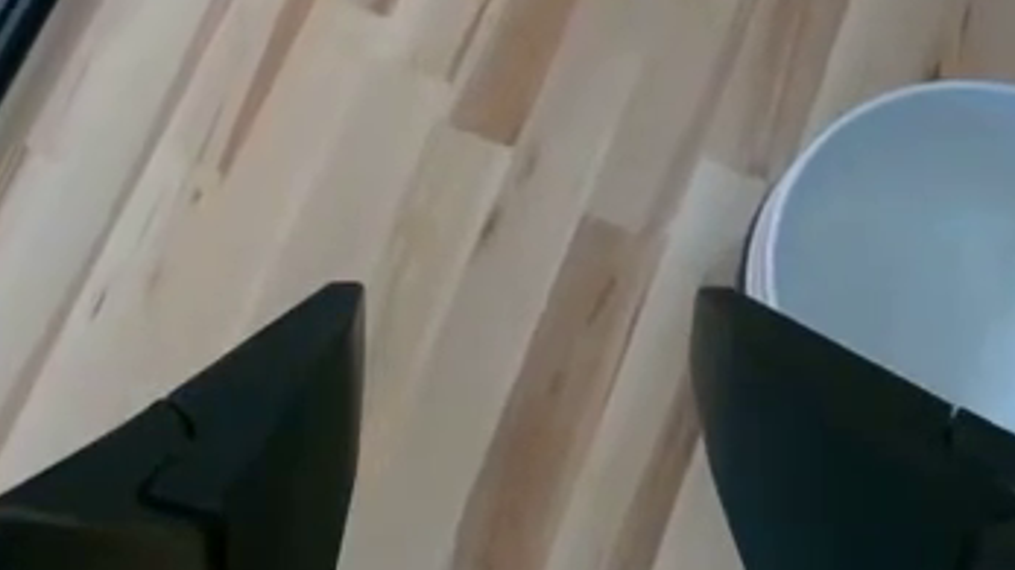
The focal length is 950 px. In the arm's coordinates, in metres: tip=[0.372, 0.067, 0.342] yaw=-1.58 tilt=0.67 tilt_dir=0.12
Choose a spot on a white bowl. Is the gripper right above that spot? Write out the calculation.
White bowl: at (984, 247)
Where the gripper would land: (563, 445)
Offset right in the picture ~ 0.177 m
Offset up in the picture ~ 0.076 m
Picture right, in the arm's axes = (cos(yaw), sin(yaw)) = (cos(-1.58), sin(-1.58)) = (-0.009, -1.000)
Picture up, in the arm's axes = (-sin(yaw), cos(yaw)) = (1.000, -0.009)
Move = offset right * picture right + offset up * picture up = 0.177 * (-0.009, -1.000) + 0.076 * (1.000, -0.009) = (0.074, -0.178) m
Goal = tip + move = (0.372, 0.067) + (0.074, -0.178) = (0.446, -0.111) m
Length of the move = sqrt(0.074**2 + (-0.178)**2) = 0.193 m
Lined up (within 0.02 m)? 0.193 >= 0.02, so no
